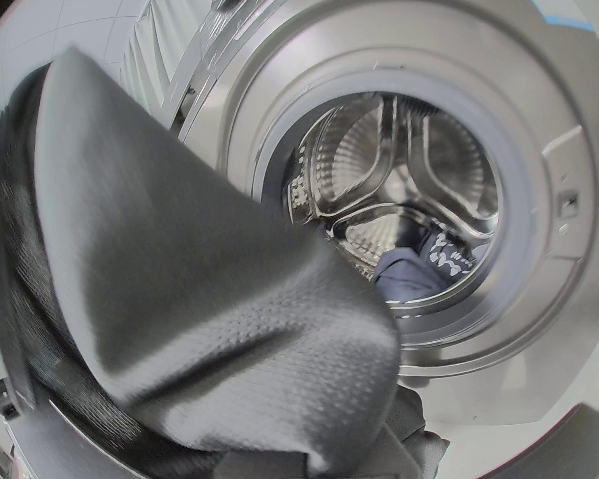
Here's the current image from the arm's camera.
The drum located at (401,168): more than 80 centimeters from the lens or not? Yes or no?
No.
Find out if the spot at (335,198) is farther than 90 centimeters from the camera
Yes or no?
No.
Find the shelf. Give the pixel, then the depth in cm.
No shelf in view, so I can't say.
